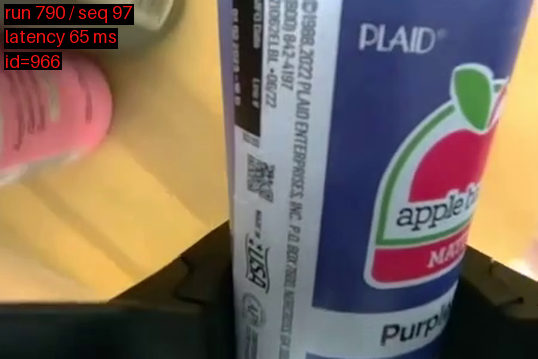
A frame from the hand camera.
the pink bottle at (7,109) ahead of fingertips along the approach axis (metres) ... 0.019
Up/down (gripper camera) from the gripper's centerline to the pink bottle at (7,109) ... up
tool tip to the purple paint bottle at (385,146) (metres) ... 0.060
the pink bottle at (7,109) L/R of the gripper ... left
